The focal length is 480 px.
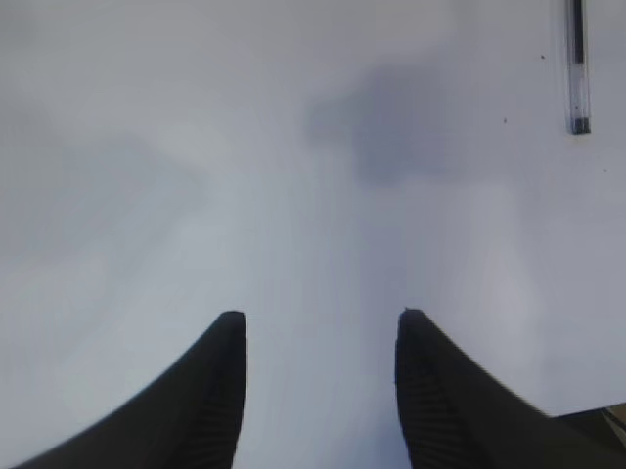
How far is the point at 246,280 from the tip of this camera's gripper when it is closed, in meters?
0.15

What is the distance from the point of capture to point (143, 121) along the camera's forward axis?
260mm

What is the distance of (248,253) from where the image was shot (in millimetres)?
266

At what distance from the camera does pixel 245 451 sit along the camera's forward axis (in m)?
0.27

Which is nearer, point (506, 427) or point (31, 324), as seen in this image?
point (506, 427)

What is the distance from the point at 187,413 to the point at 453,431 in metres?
0.04

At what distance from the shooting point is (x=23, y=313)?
26.1 cm

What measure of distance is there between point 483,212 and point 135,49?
21.0 centimetres

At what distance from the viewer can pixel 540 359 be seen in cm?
27.9

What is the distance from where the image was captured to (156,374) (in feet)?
0.88

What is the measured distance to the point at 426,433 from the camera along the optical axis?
0.10 m

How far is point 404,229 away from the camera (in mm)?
270

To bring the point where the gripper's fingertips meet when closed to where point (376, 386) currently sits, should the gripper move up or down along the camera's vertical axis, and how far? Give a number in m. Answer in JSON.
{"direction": "down", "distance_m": 0.064}

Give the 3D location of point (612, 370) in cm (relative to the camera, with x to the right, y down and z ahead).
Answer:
(17.4, 8.9, 28.2)

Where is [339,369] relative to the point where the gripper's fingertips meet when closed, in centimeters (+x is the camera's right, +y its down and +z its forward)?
(1.3, 5.4, 15.2)

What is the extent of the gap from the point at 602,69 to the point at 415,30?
108 millimetres

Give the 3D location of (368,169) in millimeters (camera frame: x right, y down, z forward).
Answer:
(30, -27, 267)

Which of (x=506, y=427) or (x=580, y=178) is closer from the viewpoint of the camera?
(x=506, y=427)

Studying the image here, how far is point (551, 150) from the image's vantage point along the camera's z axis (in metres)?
0.27

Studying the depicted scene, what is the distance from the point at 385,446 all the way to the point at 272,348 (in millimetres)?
87

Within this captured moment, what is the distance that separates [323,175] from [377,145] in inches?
1.35

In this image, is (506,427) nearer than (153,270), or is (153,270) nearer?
(506,427)

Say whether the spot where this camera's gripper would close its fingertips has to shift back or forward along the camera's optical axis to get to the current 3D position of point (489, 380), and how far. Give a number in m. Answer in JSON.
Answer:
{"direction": "back", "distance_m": 0.035}

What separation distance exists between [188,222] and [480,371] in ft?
0.67

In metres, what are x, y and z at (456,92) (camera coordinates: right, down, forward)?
(0.079, -0.070, 0.268)
